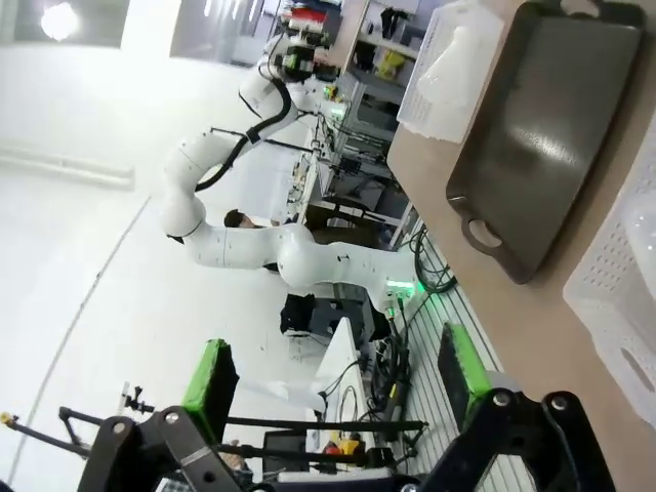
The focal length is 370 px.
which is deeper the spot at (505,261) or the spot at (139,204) The spot at (139,204), I'd say.
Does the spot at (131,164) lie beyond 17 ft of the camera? No.
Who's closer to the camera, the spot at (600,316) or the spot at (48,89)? Pretty sure it's the spot at (600,316).
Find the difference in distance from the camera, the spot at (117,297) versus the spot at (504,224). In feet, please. 7.9 ft more distance.
